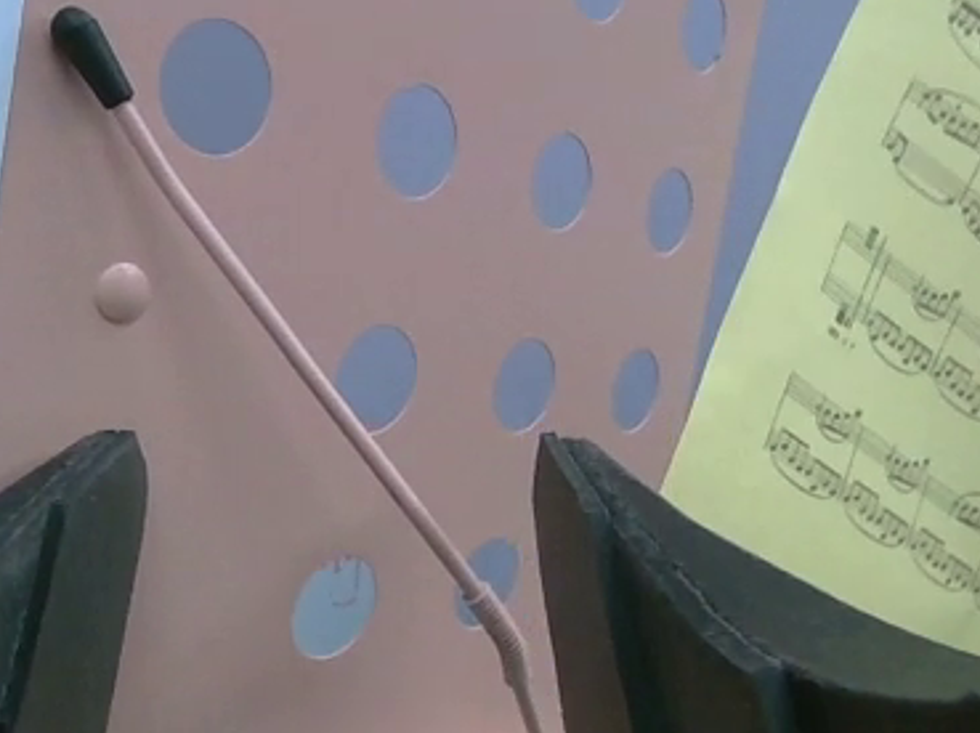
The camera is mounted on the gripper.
Taking x to grow rightward, would the offset dx = x_centre - x_object for the yellow sheet-music page located at x=968, y=357 be negative or positive?
Negative.
Sweeping left in the camera image, does the gripper travel toward or away from the yellow sheet-music page located at x=968, y=357?
Away from.
